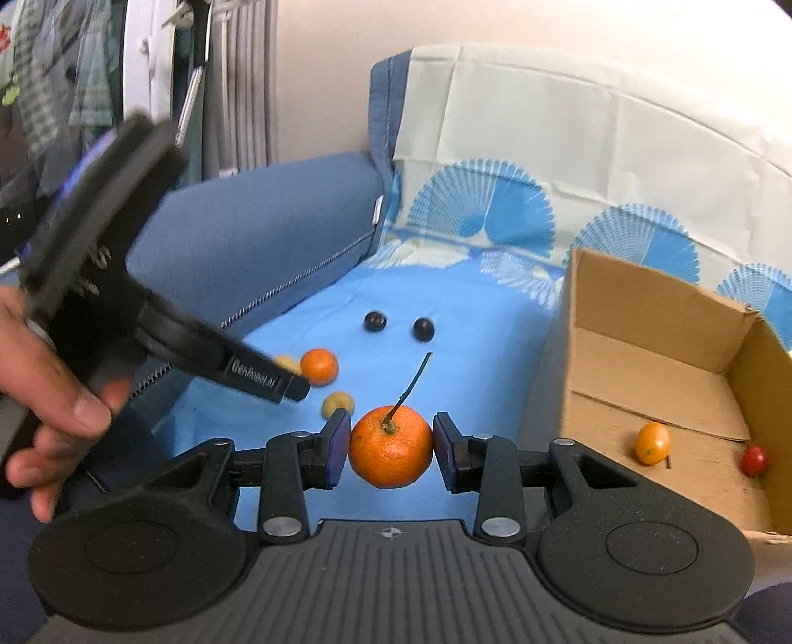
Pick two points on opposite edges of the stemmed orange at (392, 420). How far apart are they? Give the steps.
Real size ≈ 2.6 cm
Edge pixels: (358, 421), (426, 420)
Apparent size = sqrt((426 - 358)^2 + (421 - 420)^2) = 68 px
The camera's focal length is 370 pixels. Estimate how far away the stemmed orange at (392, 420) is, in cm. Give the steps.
Distance from the camera = focal length * real size / apparent size = 370 * 2.6 / 68 = 14.1 cm
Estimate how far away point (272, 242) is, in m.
0.424
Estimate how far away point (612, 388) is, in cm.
33.5
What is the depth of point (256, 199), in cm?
41.8
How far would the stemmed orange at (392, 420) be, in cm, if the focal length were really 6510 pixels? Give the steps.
Distance from the camera = focal length * real size / apparent size = 6510 * 2.6 / 68 = 248.9 cm
